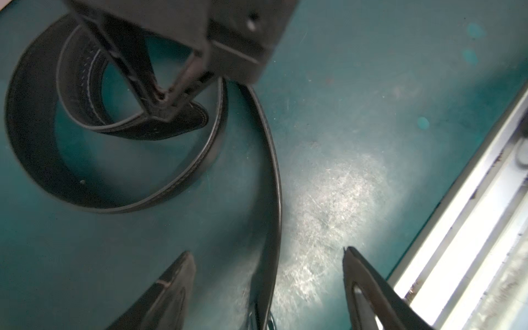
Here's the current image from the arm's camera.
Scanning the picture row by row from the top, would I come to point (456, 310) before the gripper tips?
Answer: no
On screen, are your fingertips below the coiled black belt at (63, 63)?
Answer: yes
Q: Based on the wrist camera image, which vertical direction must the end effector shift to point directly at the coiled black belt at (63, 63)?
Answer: up
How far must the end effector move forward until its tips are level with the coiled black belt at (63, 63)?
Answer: about 9.8 cm
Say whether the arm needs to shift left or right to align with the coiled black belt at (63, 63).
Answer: left
